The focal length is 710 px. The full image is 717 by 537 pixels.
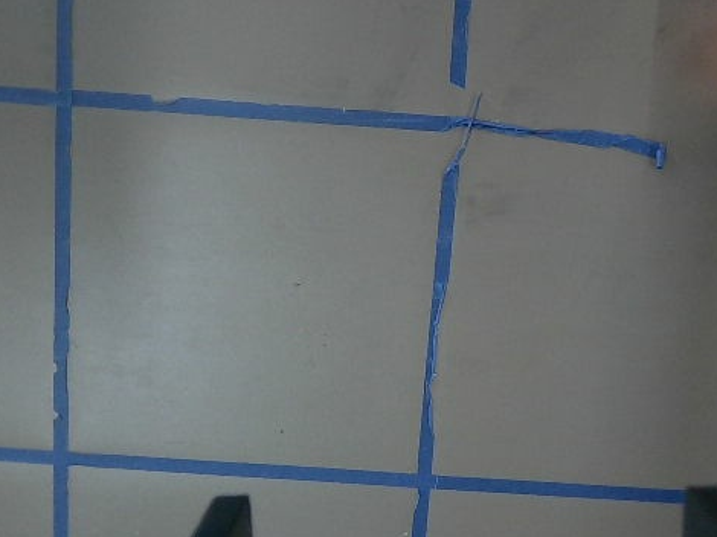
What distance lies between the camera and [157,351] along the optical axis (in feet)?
1.558

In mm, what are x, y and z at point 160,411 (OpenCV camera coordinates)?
(-130, 94, 482)

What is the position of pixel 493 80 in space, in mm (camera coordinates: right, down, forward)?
(84, -117, 432)

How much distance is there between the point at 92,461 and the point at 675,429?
0.391m

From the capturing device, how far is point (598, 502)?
1.558 feet

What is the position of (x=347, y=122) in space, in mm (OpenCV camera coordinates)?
(-7, -91, 443)

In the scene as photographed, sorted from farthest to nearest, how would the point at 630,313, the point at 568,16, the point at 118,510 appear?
the point at 118,510, the point at 630,313, the point at 568,16

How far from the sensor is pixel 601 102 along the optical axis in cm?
43.1

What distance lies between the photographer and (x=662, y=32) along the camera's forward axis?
0.421 m

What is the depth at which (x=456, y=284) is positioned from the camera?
0.455 metres

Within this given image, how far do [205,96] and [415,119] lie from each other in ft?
0.431

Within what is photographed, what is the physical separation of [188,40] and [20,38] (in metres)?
0.103

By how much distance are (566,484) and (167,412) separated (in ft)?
0.892

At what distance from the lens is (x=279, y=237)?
0.457 m

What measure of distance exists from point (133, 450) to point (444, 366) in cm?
21.5

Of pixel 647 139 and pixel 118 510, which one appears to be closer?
pixel 647 139

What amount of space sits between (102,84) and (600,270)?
1.097 ft

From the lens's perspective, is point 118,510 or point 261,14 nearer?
point 261,14

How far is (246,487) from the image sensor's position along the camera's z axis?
48.7 cm

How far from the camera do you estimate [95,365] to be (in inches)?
18.86

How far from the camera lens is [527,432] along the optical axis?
46.9 centimetres

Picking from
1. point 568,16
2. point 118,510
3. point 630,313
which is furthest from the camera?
point 118,510

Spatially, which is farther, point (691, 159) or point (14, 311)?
point (14, 311)
